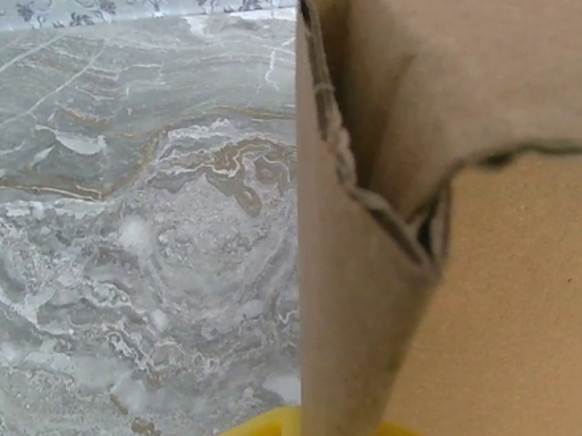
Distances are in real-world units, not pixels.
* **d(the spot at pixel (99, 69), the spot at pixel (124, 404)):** 8in
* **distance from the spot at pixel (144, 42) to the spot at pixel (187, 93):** 2in
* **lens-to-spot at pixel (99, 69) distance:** 13in
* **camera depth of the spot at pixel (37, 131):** 11in
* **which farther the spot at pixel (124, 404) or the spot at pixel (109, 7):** the spot at pixel (109, 7)
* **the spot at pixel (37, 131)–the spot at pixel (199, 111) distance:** 3in
